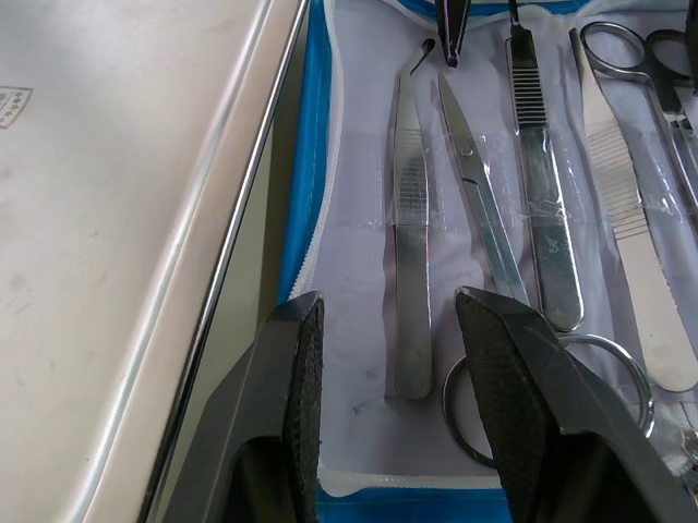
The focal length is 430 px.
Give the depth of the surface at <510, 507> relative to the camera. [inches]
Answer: About 3 inches.
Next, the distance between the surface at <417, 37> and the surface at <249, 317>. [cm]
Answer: ~11 centimetres
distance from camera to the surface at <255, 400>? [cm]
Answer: 6 centimetres or so.
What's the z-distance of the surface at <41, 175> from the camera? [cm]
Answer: Depth: 15 centimetres.
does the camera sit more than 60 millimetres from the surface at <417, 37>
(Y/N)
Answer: Y.
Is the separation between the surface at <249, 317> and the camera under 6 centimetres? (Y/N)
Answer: N.
